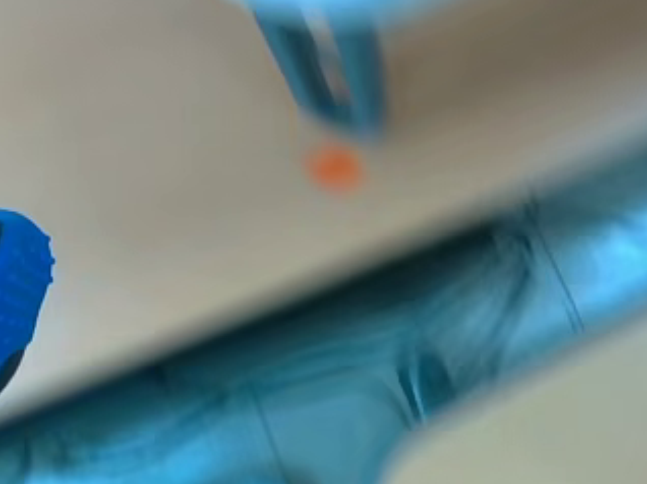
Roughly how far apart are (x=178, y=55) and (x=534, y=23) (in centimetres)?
19.0

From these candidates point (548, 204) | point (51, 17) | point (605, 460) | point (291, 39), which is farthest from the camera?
point (548, 204)

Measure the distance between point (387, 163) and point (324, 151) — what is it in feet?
0.111

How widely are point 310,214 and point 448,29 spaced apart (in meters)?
0.121

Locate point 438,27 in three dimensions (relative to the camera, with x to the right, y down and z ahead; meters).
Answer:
(0.060, -0.113, 0.418)

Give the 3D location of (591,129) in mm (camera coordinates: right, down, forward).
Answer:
(134, -57, 405)

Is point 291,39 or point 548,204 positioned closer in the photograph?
point 291,39

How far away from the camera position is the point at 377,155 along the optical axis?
41.8 cm

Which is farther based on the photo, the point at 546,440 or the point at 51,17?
the point at 51,17

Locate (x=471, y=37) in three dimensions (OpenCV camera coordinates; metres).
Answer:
(0.076, -0.106, 0.416)

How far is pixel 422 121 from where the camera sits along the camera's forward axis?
16.37 inches

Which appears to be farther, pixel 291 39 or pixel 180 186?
pixel 180 186

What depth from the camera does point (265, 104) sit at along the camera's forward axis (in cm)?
42.8

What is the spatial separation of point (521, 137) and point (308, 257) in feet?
0.410

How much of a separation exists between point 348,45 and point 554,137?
167mm

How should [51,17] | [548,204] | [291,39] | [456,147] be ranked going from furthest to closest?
[548,204], [51,17], [456,147], [291,39]

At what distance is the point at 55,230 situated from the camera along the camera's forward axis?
43.7 cm

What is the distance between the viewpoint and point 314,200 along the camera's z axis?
42.0 centimetres

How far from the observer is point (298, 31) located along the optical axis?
0.989 feet

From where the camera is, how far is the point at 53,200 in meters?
0.438

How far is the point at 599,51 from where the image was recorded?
407mm

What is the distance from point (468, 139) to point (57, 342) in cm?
24.4

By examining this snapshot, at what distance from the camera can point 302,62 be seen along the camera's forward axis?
1.074 ft
